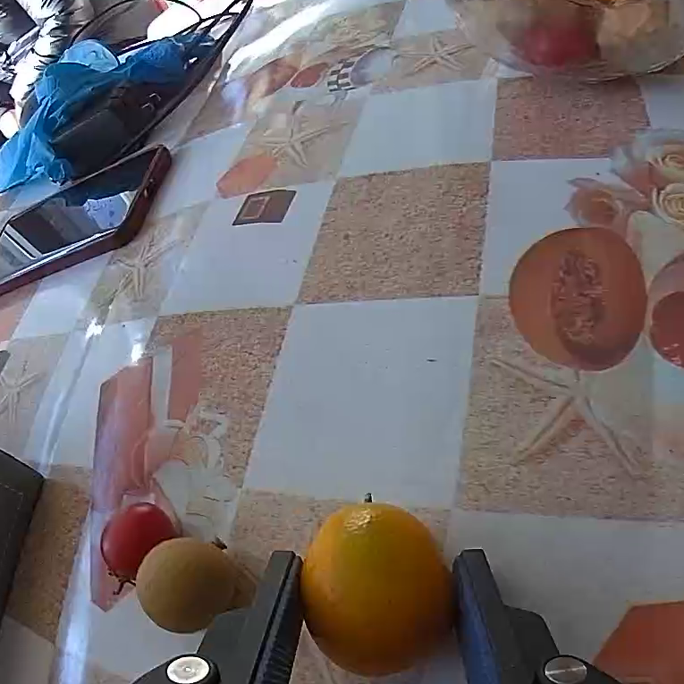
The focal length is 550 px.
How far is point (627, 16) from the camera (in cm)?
14.9
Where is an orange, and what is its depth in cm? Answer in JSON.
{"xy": [379, 602], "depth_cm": 10.3}
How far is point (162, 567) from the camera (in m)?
0.13
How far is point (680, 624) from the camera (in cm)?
10.5
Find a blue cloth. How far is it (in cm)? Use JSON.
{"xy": [86, 69], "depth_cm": 27.9}
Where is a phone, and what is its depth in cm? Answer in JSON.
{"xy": [81, 223], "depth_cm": 26.3}
